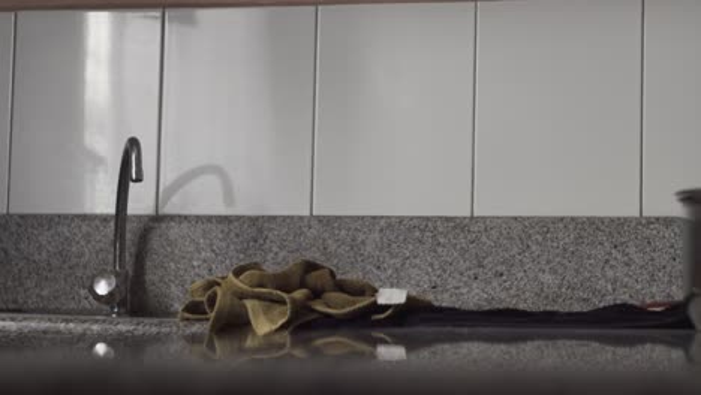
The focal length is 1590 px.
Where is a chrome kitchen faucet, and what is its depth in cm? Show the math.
Position in the image: (120, 274)
Opposite edges: (111, 313), (134, 138)
Apparent size = sqrt((134 - 111)^2 + (313 - 138)^2) = 177 px
Physical size: about 32.1 cm
Distance from the camera = focal length * physical size / apparent size = 1590 * 32.1 / 177 = 288.4 cm
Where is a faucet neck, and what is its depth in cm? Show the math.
Position in the image: (123, 196)
Opposite edges: (116, 270), (134, 138)
Apparent size = sqrt((134 - 116)^2 + (270 - 138)^2) = 133 px
Physical size: about 24.1 cm
Distance from the camera = focal length * physical size / apparent size = 1590 * 24.1 / 133 = 288.1 cm
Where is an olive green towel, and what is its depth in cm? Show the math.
Position in the image: (285, 299)
Opposite edges: (186, 302), (429, 302)
Apparent size = 429 - 186 = 243 px
Physical size: about 36.7 cm
Distance from the camera = focal length * physical size / apparent size = 1590 * 36.7 / 243 = 240.1 cm
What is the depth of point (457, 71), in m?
2.946
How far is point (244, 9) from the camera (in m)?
3.027
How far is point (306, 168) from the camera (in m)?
2.975
